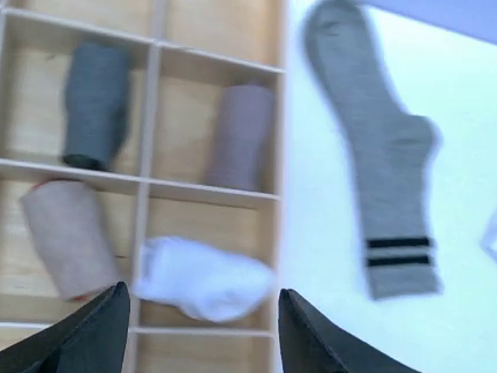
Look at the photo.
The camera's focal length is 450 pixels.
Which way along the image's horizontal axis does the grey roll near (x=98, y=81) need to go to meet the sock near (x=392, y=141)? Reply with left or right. right
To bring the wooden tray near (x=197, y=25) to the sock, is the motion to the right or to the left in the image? right
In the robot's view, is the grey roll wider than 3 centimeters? Yes
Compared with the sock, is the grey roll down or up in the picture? up
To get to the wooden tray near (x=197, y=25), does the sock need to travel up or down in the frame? up
